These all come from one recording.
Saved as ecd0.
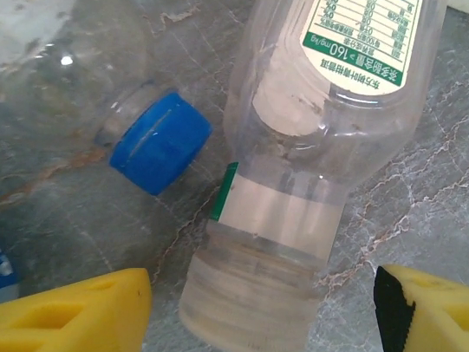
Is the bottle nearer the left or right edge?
left

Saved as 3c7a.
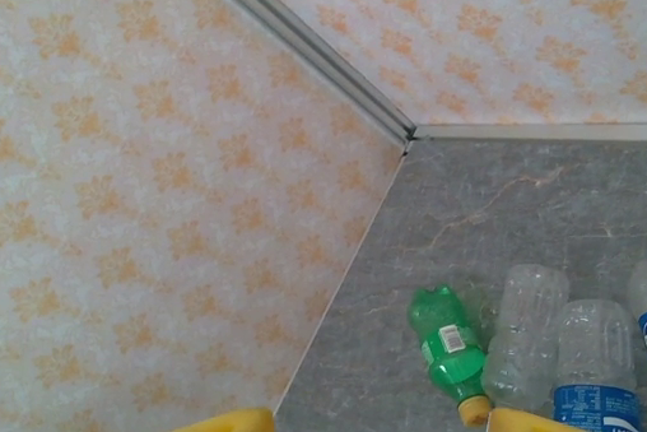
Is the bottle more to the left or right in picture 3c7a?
right

